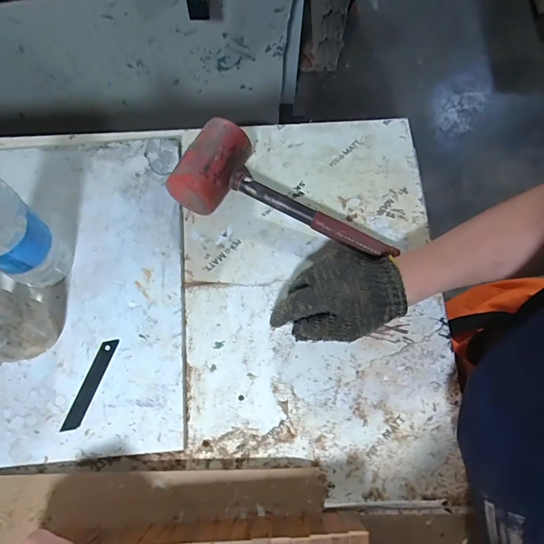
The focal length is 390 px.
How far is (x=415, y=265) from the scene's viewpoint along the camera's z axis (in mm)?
391

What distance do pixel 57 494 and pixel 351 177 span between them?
0.474 metres

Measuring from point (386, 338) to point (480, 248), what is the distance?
0.446ft

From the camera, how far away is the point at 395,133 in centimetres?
51.5

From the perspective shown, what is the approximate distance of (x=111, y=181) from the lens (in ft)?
1.578

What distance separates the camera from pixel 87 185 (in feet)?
1.569

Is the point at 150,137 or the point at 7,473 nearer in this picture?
the point at 7,473

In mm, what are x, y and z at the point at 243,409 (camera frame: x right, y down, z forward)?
(-31, 147, 412)

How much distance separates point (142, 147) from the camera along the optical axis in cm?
49.2

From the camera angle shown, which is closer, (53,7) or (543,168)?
(53,7)

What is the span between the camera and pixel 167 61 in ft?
3.354

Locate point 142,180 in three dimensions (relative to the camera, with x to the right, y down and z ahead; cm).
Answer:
(-16.2, -11.5, 48.3)

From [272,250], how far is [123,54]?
31.30 inches

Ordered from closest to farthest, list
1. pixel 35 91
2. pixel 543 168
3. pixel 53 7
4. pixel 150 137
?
pixel 150 137
pixel 53 7
pixel 35 91
pixel 543 168

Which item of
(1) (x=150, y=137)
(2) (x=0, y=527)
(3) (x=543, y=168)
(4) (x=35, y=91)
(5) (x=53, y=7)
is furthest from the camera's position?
(3) (x=543, y=168)

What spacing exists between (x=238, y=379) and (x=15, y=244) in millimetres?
253

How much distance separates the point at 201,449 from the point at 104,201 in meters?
0.308

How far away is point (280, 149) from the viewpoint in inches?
19.97

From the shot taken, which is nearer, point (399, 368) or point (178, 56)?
point (399, 368)

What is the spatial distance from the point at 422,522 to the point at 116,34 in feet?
3.499

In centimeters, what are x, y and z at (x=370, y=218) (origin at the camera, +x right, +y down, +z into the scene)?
(12.3, -6.6, 47.8)

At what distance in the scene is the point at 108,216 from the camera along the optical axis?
1.523 ft

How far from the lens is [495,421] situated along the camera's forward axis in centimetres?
30.9
